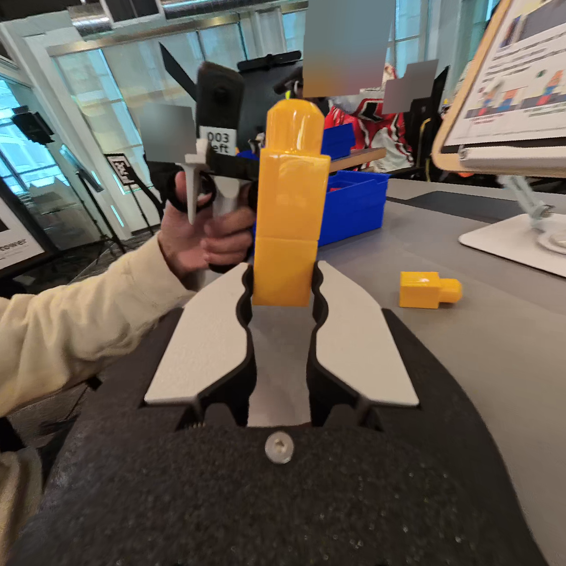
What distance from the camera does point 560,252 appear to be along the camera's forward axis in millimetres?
294

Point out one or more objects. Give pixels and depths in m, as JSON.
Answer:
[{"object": "loose block", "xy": [429, 289], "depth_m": 0.258}, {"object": "bin", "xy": [352, 205], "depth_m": 0.447}]

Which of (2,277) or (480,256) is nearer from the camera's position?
(480,256)

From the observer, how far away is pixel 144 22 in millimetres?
3055

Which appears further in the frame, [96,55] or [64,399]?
[96,55]

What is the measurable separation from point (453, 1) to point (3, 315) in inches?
279.06

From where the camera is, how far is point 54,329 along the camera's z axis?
307 mm

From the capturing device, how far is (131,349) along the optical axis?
351 mm

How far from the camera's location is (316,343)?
0.078 meters

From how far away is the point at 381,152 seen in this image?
0.852m

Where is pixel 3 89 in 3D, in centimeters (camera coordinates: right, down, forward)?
(-376.8, -261.3, 320.7)

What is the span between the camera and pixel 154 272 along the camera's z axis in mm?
308

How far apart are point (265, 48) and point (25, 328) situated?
518.8cm

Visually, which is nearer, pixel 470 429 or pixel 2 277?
pixel 470 429

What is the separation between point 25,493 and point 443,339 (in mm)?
534

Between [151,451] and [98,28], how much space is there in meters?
4.977

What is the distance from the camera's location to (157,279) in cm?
31.1

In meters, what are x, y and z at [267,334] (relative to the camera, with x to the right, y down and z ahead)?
(-0.019, 0.064, 0.292)
